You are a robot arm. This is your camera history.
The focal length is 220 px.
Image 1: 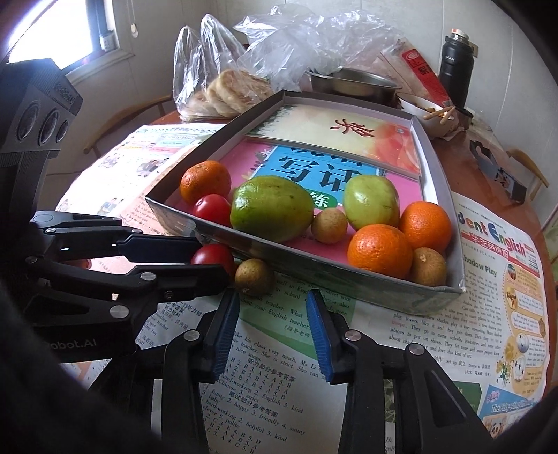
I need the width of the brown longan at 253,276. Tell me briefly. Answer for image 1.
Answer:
0.024 m or so.
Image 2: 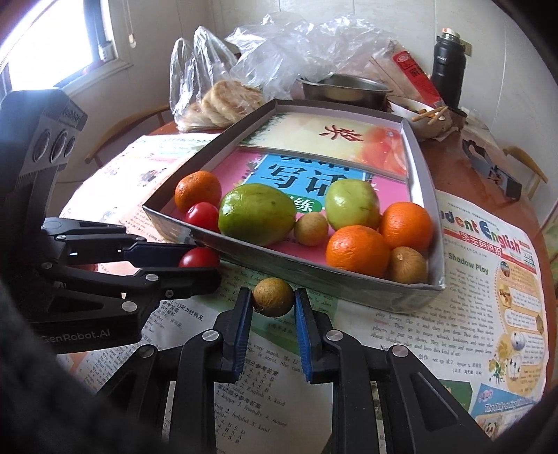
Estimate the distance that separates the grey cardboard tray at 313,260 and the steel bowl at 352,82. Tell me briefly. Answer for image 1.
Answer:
0.308 m or so.
